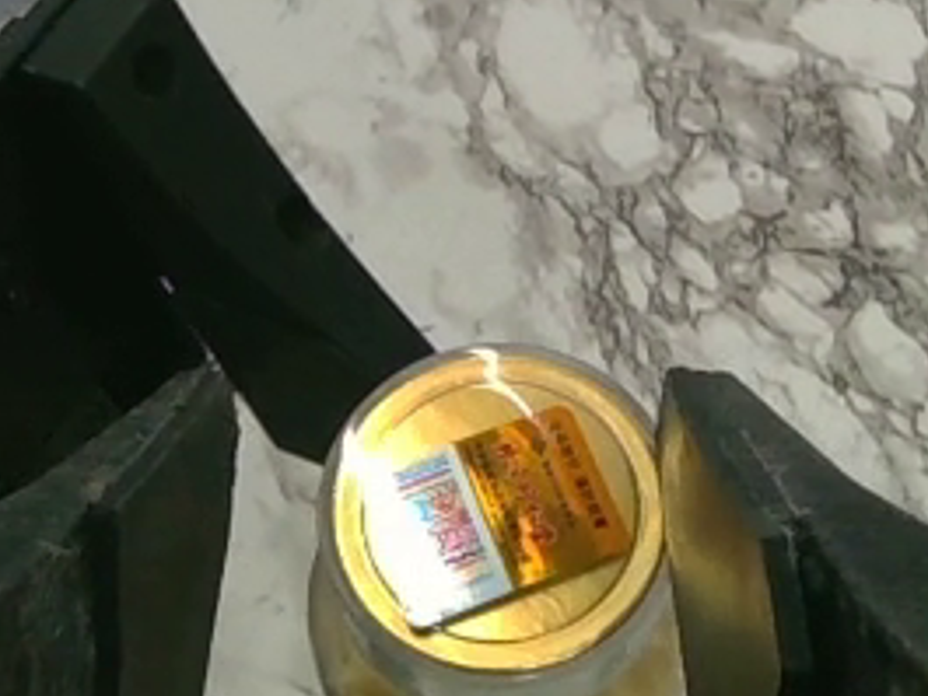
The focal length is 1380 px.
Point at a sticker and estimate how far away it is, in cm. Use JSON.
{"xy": [499, 515], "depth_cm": 14.7}
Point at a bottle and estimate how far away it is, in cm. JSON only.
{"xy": [492, 624], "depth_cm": 14.2}
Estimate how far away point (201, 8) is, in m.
0.629
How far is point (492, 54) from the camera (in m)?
0.579
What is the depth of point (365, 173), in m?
0.555
